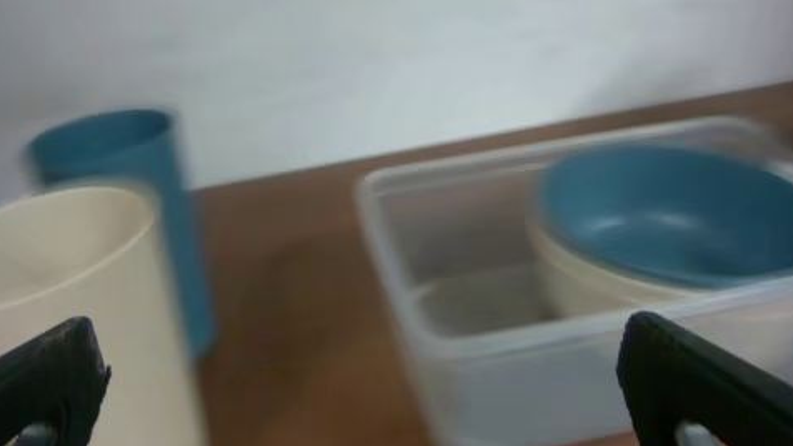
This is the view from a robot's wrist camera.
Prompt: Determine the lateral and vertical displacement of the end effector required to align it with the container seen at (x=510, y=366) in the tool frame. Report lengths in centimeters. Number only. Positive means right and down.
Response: +6.7, +12.6

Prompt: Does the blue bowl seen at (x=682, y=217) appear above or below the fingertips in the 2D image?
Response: above

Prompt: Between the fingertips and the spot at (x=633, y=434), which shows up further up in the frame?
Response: the fingertips

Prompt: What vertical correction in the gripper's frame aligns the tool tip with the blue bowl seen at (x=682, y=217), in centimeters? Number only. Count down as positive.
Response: +15.0

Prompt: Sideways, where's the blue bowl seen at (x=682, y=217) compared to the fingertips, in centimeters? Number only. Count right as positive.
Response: +23.8

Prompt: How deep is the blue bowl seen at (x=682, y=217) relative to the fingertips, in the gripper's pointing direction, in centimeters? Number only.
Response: 27.3

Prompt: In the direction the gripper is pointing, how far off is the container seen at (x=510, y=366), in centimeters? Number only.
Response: 10.9

